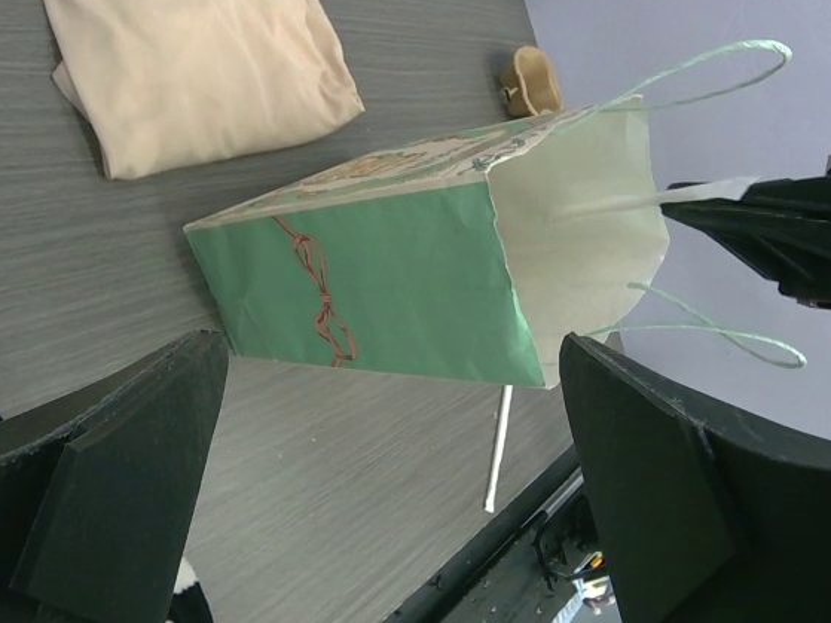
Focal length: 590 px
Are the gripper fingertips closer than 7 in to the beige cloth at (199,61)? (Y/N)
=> N
